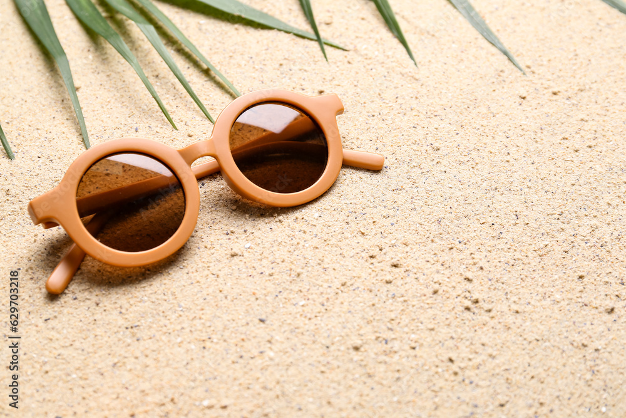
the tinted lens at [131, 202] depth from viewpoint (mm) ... 252
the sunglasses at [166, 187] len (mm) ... 133
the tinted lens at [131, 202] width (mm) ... 47
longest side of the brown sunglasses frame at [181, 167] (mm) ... 153
